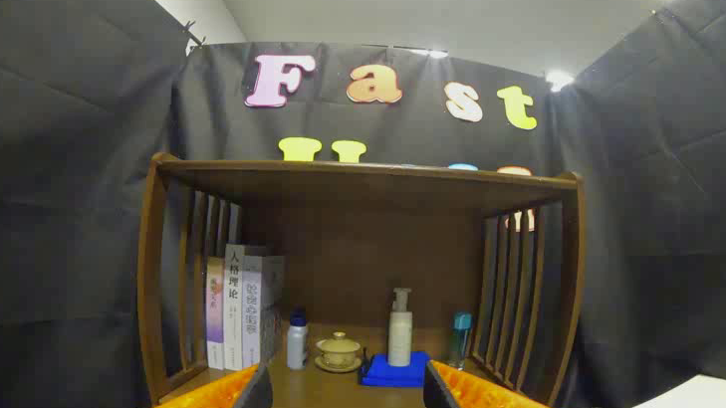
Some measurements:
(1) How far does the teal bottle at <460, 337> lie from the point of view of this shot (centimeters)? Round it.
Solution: around 56cm
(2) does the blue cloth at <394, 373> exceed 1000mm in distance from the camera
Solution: no
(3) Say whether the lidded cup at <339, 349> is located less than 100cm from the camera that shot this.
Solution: yes
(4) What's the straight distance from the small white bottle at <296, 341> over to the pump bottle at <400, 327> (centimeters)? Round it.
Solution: around 20cm
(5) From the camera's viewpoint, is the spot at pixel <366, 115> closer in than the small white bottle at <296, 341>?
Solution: no
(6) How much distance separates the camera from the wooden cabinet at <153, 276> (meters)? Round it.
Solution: around 0.34m
